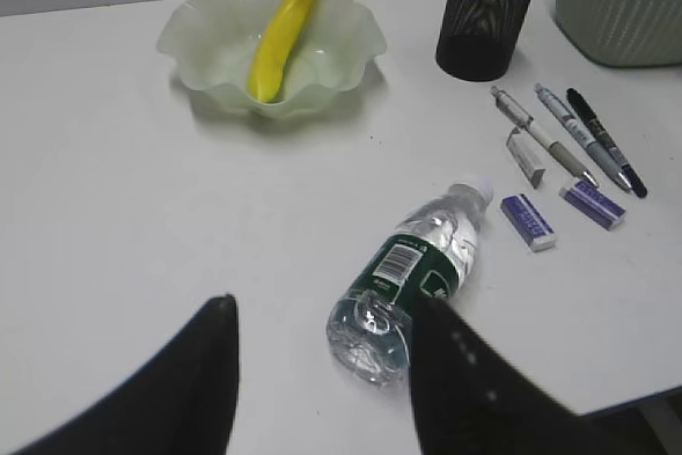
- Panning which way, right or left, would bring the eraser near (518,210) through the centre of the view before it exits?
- right
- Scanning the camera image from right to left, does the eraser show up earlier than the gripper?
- yes
